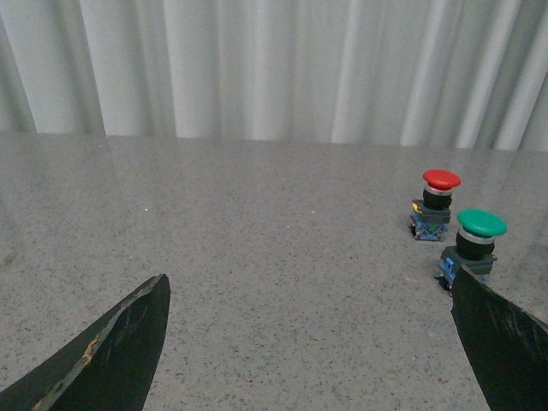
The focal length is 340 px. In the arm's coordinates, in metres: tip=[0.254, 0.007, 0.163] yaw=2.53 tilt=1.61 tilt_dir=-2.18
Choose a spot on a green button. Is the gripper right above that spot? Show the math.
Green button: pixel (473, 247)
Spot straight below the gripper: below the image
Gap right in the image ≈ 0.165 m
Gap up in the image ≈ 0.160 m
Image right, in the arm's axes = (cos(yaw), sin(yaw)) = (cos(2.53), sin(2.53)) = (-0.819, 0.574)
Image up, in the arm's axes = (-sin(yaw), cos(yaw)) = (-0.574, -0.819)
Move = gap right × image right + gap up × image up = 0.165 × (-0.819, 0.574) + 0.160 × (-0.574, -0.819) = (-0.227, -0.036) m
Goal = tip + move = (0.254, 0.007) + (-0.227, -0.036) = (0.027, -0.029) m
Length of the move = √((-0.227)² + (-0.036)²) = 0.230 m
Lined up (within 0.02 m)? 0.230 ≥ 0.02, so no
